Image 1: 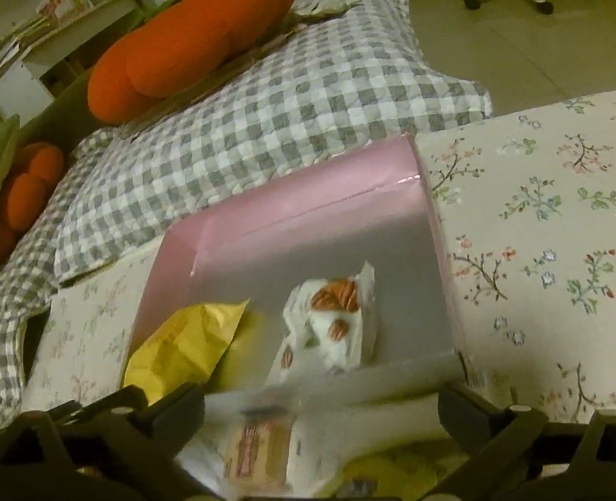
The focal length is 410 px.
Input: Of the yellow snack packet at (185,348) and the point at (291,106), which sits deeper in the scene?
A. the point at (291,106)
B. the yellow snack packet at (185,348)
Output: A
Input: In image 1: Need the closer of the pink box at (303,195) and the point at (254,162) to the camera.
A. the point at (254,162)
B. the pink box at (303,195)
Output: B
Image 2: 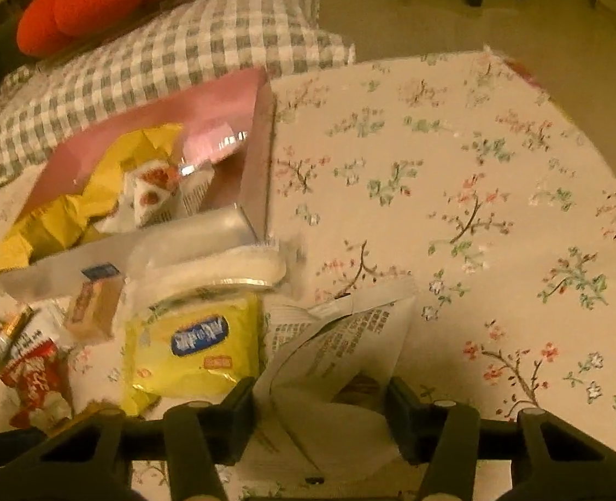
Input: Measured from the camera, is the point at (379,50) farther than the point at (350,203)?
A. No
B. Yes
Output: B
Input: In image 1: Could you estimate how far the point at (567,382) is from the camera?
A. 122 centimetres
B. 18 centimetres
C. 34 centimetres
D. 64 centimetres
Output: B
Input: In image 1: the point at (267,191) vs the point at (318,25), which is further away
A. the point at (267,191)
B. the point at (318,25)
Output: B
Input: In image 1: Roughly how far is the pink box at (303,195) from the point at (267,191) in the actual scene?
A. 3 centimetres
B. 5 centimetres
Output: A
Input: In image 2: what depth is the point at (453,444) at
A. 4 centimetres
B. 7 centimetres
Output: B
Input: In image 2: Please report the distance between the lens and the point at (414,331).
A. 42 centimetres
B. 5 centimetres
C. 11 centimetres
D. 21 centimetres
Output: D
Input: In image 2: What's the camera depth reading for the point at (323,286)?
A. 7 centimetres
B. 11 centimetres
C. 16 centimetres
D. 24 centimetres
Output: D
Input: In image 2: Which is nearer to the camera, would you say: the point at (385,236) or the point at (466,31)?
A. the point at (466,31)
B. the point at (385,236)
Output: B
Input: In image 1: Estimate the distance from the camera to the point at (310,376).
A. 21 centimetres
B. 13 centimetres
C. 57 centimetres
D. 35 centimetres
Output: A
